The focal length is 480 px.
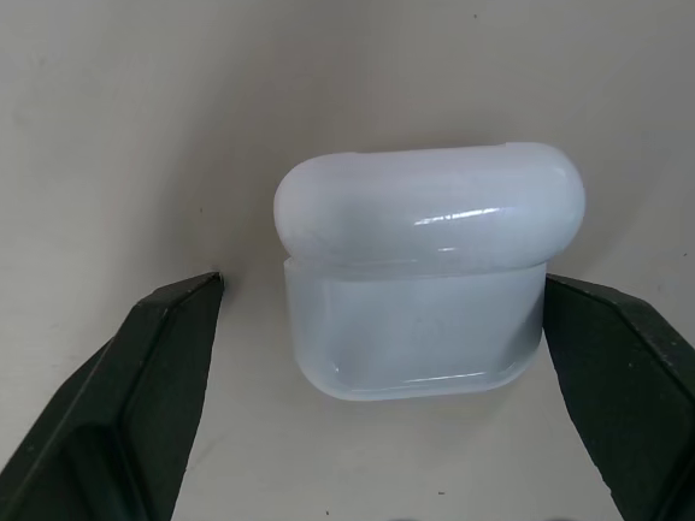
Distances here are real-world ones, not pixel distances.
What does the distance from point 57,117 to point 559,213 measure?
93 millimetres

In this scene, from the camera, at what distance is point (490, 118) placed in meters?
0.096

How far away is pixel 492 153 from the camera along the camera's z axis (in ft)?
0.266

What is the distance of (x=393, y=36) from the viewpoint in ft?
0.295

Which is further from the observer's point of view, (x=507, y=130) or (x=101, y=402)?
(x=507, y=130)

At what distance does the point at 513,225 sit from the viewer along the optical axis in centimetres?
7.8

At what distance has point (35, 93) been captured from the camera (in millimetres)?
87

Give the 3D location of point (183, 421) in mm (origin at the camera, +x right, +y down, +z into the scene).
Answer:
(-26, 26, 75)

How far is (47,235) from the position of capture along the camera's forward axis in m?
0.094

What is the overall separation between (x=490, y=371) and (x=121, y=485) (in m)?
0.067

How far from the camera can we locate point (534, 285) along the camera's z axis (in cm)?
8.9

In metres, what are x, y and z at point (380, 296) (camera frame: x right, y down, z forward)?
(0.006, 0.006, 0.085)

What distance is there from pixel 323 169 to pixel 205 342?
3.8 centimetres

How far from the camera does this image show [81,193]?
0.092 meters

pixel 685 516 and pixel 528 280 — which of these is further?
pixel 528 280

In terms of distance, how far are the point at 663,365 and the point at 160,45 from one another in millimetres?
97

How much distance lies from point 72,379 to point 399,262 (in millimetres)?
51

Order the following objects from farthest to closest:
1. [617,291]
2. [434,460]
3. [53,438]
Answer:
[434,460] → [617,291] → [53,438]

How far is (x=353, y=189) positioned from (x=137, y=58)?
0.049m

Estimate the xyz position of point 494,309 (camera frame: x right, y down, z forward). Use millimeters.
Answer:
(27, 9, 88)

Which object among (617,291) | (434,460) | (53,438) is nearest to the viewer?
(53,438)

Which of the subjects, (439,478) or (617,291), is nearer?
(617,291)

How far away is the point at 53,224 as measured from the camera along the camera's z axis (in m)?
0.094
